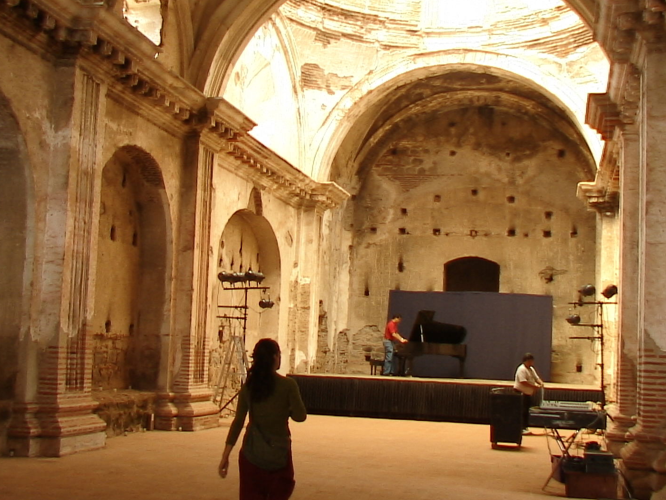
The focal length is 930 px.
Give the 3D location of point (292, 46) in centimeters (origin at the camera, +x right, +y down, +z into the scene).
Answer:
(-83, -418, 1889)

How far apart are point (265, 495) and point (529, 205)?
19221mm

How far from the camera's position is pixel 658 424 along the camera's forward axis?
8819 millimetres

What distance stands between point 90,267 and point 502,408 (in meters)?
5.59

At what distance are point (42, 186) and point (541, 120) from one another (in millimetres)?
15560

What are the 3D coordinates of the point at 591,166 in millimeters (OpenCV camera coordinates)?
(6282, -2029, 22658)

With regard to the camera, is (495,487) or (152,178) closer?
(495,487)

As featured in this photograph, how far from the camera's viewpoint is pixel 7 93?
30.6ft

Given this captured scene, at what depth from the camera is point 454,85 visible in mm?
22000

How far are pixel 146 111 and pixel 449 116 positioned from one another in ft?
42.2

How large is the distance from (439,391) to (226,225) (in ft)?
16.2

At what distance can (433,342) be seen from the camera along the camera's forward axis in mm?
19957

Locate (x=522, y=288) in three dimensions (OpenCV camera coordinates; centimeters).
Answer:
(467, 94, 2308)

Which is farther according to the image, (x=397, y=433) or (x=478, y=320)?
(x=478, y=320)

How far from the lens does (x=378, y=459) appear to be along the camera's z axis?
10.7 metres

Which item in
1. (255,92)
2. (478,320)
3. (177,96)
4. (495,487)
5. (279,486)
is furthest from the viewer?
(478,320)

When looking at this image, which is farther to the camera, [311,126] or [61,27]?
[311,126]

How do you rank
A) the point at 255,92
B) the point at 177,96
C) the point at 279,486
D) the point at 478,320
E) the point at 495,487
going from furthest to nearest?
1. the point at 478,320
2. the point at 255,92
3. the point at 177,96
4. the point at 495,487
5. the point at 279,486

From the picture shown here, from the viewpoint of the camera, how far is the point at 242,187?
16008 millimetres

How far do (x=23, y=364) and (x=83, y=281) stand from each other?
1206mm

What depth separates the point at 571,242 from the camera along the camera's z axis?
22.8 metres

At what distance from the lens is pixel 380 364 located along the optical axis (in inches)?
820

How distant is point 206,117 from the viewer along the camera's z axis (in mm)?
13512
